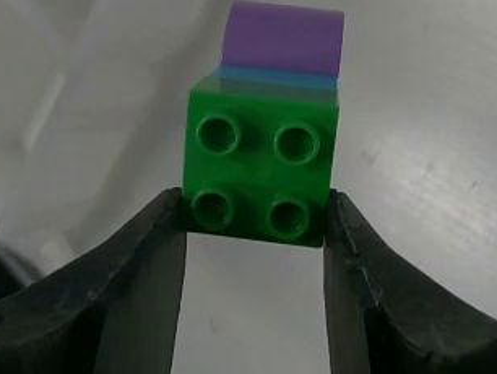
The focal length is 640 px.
Measured from the camera, the small green plastic brick at <259, 137> is 132 millimetres away.
The width of the small green plastic brick at <259, 137> is 30 millimetres.
